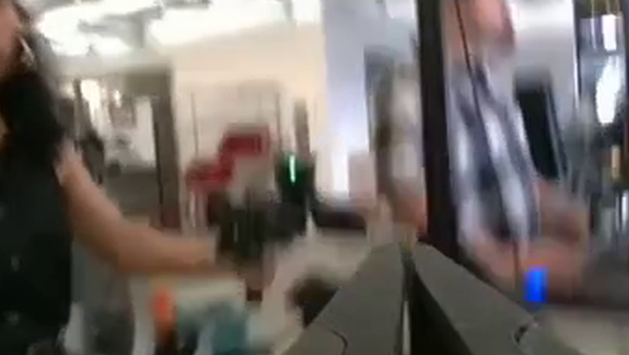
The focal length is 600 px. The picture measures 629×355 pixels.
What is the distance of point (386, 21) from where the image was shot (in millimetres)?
4839

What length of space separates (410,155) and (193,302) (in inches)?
32.96

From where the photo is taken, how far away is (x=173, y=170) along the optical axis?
5178mm

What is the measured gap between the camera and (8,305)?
79.1cm

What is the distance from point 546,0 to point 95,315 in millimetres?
3756

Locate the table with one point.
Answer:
(620, 348)

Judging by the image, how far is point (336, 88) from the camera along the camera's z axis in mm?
4919

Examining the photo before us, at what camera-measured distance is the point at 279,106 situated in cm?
498.5

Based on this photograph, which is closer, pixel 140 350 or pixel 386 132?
pixel 386 132

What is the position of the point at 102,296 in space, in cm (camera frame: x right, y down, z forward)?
(-60.9, 34.3, 177.9)

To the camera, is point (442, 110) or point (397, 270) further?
point (442, 110)

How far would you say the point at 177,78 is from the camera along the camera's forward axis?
5.02 metres

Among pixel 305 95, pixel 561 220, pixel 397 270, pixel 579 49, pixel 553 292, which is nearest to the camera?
pixel 397 270

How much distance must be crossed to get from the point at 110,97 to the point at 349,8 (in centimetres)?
211.2

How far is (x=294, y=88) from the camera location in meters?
4.95

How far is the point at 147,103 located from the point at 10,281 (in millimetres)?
4456

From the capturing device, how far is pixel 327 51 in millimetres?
4872

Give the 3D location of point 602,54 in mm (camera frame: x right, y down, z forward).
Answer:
(2073, -881, 4165)
